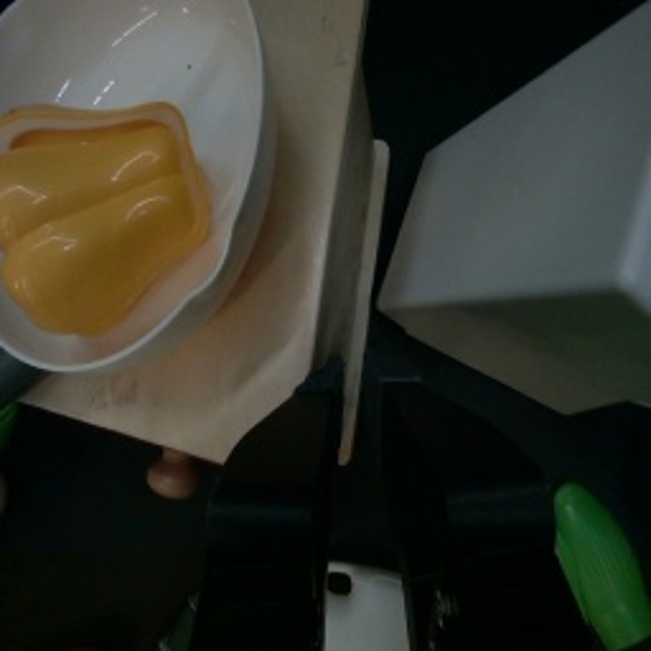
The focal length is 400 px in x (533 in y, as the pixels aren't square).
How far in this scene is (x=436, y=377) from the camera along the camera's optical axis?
8.28 inches

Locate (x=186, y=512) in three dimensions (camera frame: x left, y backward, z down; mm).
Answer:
(78, -225, 79)

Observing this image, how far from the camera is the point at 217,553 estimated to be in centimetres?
7.0

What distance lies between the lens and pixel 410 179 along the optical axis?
0.772 ft

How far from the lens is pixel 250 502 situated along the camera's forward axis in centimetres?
7.1

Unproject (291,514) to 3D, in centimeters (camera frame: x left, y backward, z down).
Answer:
(0.6, -7.0, 2.5)

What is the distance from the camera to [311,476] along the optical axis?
0.249ft

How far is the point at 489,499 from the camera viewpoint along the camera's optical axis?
0.232 feet

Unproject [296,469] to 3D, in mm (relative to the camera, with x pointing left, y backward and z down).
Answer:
(6, -78, 21)

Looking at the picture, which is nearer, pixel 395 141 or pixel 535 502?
pixel 535 502

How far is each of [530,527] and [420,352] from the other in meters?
0.146

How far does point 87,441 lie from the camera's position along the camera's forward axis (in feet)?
0.825

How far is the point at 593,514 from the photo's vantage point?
7.10 inches

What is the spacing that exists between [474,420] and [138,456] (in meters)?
0.213

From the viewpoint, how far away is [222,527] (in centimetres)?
7.0

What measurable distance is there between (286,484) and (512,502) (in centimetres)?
4.1

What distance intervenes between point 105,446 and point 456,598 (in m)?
0.241

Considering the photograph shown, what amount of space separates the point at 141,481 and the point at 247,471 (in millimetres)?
191
